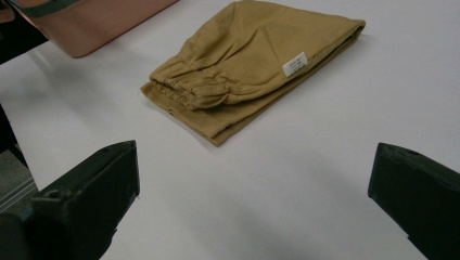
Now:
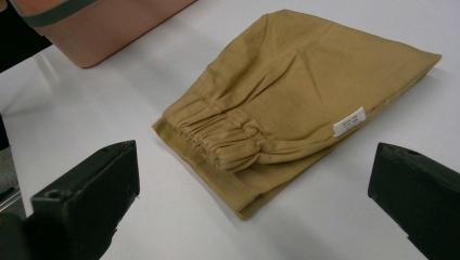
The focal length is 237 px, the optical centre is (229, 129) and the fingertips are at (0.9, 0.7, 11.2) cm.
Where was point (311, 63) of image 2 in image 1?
[270, 34]
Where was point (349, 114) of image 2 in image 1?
[294, 57]
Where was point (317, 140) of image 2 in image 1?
[274, 83]
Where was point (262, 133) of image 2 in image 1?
[230, 81]
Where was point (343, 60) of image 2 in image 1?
[295, 32]
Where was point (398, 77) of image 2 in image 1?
[332, 35]
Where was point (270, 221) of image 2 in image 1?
[239, 144]
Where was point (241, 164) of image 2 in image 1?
[213, 101]
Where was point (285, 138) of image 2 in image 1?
[248, 83]
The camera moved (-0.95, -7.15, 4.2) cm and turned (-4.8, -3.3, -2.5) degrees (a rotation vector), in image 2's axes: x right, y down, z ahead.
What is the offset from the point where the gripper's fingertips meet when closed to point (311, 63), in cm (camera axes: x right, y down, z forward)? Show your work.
Match in image 1: (270, 34)
Lens distortion: small
Without the rotation = (270, 34) rotated by (4.8, 3.3, 2.5) degrees = (291, 11)
Disparity in y = 11 - 63 = -52 px
Pixels from centre = 11 - 129 = -118 px
Depth = (focal length * move down - pixels from centre * move ahead) / disparity = (237 * (-7.15) - (-118) * 4.2) / (-52) = (-1694.55 - (-495.6)) / (-52) = -1198.95 / (-52) = 23.1 cm
Right of the camera = (x - centre x) * depth / focal length = (311 - 229) * 23.1 / 237 = 8.0 cm
Down from the camera = (y - centre y) * depth / focal length = (63 - 129) * 23.1 / 237 = -6.4 cm
From the fingertips = (right, down, depth) - fingertips = (8.0, -6.4, 23.1) - (0.9, 0.7, 11.2) = (7.1, -7.1, 11.9) cm
If I closed now, would that point be between the fingertips? no
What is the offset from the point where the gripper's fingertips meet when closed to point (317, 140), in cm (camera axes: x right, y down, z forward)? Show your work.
Match in image 1: (274, 83)
Lens distortion: small
Without the rotation = (274, 83) rotated by (4.8, 3.3, 2.5) degrees = (292, 64)
Disparity in y = 64 - 140 = -76 px
Pixels from centre = 64 - 129 = -65 px
Depth = (focal length * move down - pixels from centre * move ahead) / disparity = (237 * (-7.15) - (-65) * 4.2) / (-76) = (-1694.55 - (-273)) / (-76) = -1421.55 / (-76) = 18.7 cm
Right of the camera = (x - centre x) * depth / focal length = (317 - 229) * 18.7 / 237 = 6.9 cm
Down from the camera = (y - centre y) * depth / focal length = (140 - 129) * 18.7 / 237 = 0.9 cm
From the fingertips = (right, down, depth) - fingertips = (6.9, 0.9, 18.7) - (0.9, 0.7, 11.2) = (6.0, 0.2, 7.5) cm
If I closed now, would that point be between the fingertips? no
